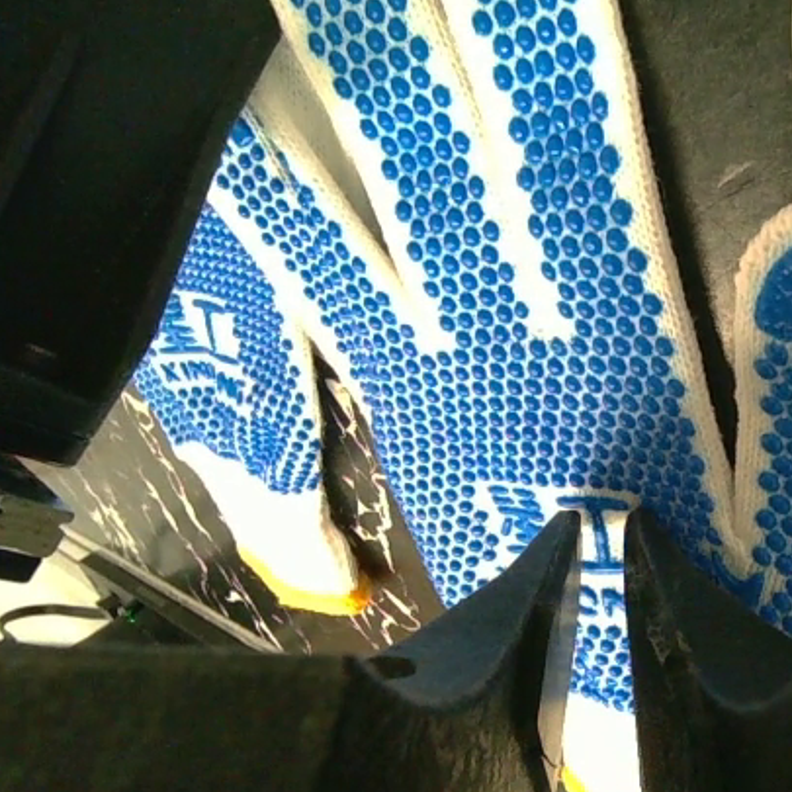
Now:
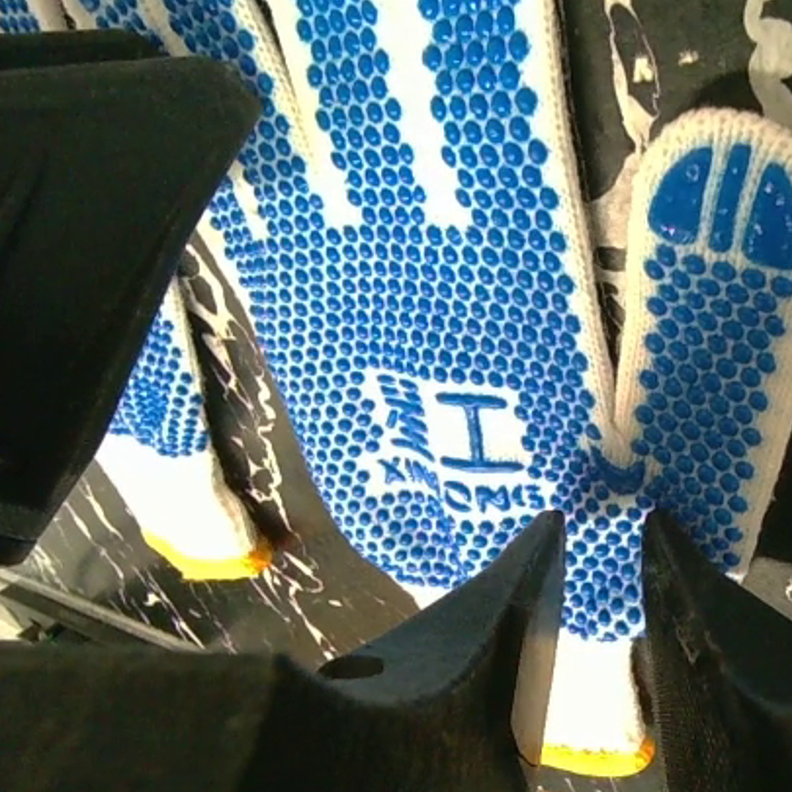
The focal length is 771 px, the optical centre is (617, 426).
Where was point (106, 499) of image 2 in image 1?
[199, 503]
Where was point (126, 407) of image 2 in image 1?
[239, 441]
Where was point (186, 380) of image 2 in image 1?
[307, 426]
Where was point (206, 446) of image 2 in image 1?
[317, 486]
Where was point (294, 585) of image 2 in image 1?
[388, 619]
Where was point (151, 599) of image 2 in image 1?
[233, 596]
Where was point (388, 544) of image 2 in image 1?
hidden
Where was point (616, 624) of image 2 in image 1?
hidden
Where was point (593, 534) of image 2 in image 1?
hidden
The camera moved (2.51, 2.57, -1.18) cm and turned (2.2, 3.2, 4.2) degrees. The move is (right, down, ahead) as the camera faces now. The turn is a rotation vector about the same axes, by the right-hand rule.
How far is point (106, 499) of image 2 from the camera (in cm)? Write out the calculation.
Same point in image 1: (199, 503)
Lens distortion: small
Corrected for the turn = (199, 503) rotated by (-2.2, -3.2, -4.2) degrees = (147, 569)
Shift in y = 569 - 499 = 70 px
Pixels from centre = 569 - 426 = 143 px
Depth = (focal length * move down - pixels from centre * move ahead) / shift = (771 * 2.57 - 143 * (-1.18)) / 70 = (1981.47 - (-168.74)) / 70 = 2150.21 / 70 = 30.7 cm
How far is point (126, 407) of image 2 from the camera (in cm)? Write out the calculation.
Same point in image 1: (239, 441)
Lens distortion: small
Corrected for the turn = (239, 441) rotated by (-2.2, -3.2, -4.2) degrees = (186, 502)
Shift in y = 502 - 407 = 95 px
Pixels from centre = 502 - 426 = 76 px
Depth = (focal length * move down - pixels from centre * move ahead) / shift = (771 * 2.57 - 76 * (-1.18)) / 95 = (1981.47 - (-89.68)) / 95 = 2071.15 / 95 = 21.8 cm
